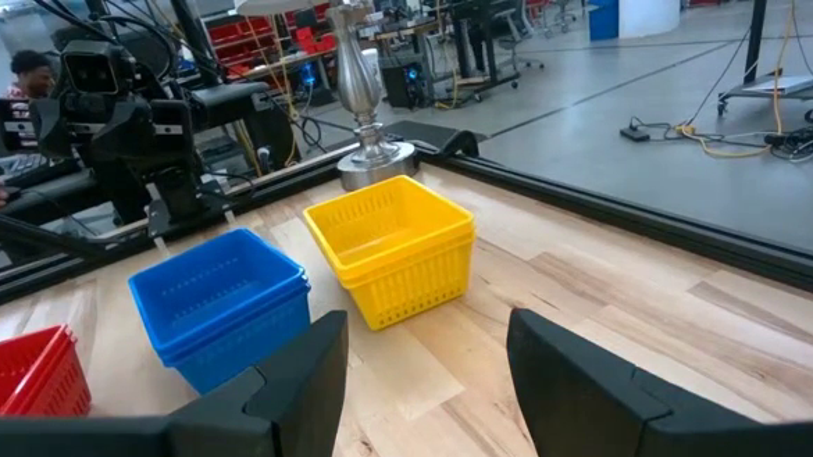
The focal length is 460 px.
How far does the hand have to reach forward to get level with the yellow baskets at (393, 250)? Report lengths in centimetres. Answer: 21 cm.
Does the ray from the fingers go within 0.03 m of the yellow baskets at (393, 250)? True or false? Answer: False.
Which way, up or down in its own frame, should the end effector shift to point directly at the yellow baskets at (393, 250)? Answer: Down.
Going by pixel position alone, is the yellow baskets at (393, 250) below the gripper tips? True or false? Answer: False.
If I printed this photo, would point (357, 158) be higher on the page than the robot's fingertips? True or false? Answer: True.
